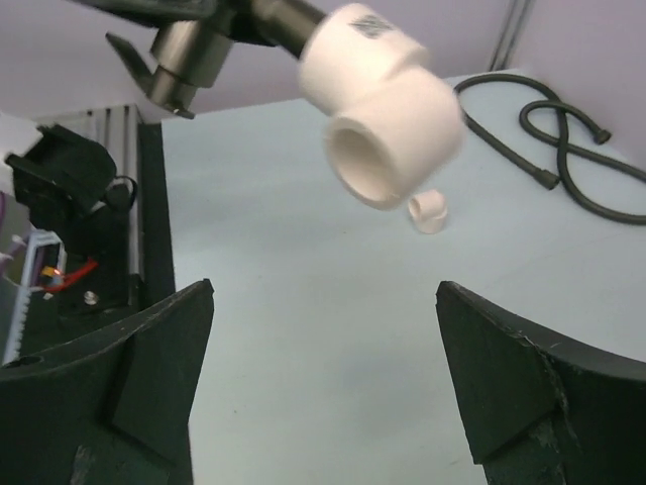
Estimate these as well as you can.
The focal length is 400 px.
**Question:** How far away from the viewer does the small white fitting @ <427, 207> sit (metres)? Return JSON.
**Answer:** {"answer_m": 0.473}

**Question:** teleop here, will the small white fitting @ <427, 207> fit between the pads at 0.08 m open? Return JSON.
**Answer:** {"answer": true}

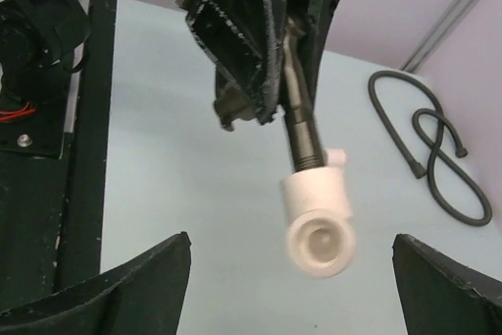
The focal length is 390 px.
**Question:** How far away from the viewer does the white elbow fitting @ <320, 238> sit (metres)? Return JSON.
**Answer:** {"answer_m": 0.199}

**Question:** teleop here, will the white elbow fitting @ <320, 238> fit between the pads at 0.044 m open? Return JSON.
**Answer:** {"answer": true}

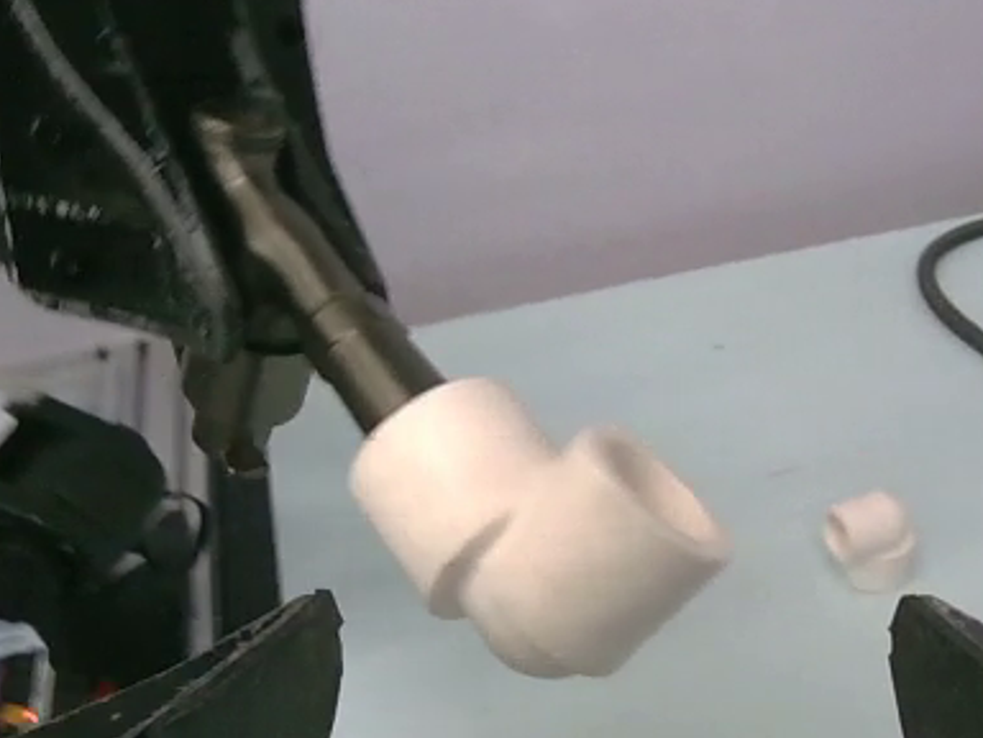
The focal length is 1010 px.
**Question:** How far away from the viewer does the white elbow fitting @ <569, 549> sit (metres)? Return JSON.
**Answer:** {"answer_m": 0.176}

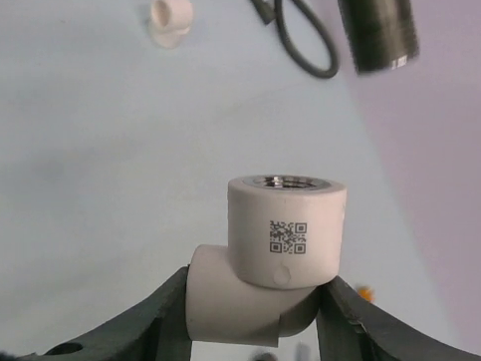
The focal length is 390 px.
**Question:** How far away from the viewer does the white elbow fitting @ <250, 293> sit (metres)? Return JSON.
**Answer:** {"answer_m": 0.119}

